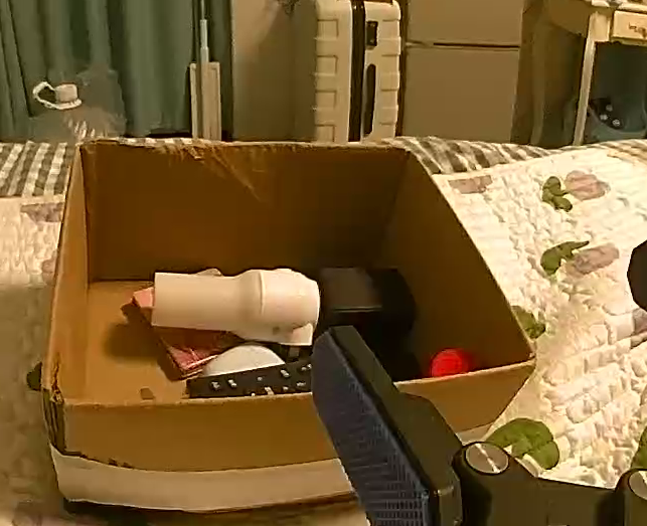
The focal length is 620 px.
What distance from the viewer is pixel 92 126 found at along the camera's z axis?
151.9cm

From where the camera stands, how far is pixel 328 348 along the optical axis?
115 mm

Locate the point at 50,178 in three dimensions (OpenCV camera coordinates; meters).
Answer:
(-0.235, -0.072, 0.496)

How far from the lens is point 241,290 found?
354mm

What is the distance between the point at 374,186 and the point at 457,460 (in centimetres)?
33.2

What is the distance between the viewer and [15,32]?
6.346ft

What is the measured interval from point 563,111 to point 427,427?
2.37 meters

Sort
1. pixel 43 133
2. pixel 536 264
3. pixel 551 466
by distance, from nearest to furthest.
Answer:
pixel 551 466
pixel 536 264
pixel 43 133

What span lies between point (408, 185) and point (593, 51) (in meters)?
1.71

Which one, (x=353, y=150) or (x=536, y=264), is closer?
(x=353, y=150)

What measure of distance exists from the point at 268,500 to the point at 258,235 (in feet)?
0.62

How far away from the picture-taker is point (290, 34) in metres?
2.08

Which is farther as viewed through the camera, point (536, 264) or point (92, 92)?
point (92, 92)

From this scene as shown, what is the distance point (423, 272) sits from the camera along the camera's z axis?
15.30 inches

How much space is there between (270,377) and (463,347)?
0.354ft

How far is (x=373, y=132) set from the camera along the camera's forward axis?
186.6 centimetres

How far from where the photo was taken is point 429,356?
37.5 cm

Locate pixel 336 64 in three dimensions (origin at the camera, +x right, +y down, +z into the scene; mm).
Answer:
(54, -559, 1730)

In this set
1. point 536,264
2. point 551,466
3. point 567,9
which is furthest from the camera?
point 567,9

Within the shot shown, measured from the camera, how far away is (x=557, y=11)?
1.91 m

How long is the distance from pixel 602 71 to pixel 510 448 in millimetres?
2195

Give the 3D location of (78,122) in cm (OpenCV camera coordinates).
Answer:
(-63.8, -37.0, 150.9)

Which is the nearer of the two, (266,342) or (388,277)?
(266,342)
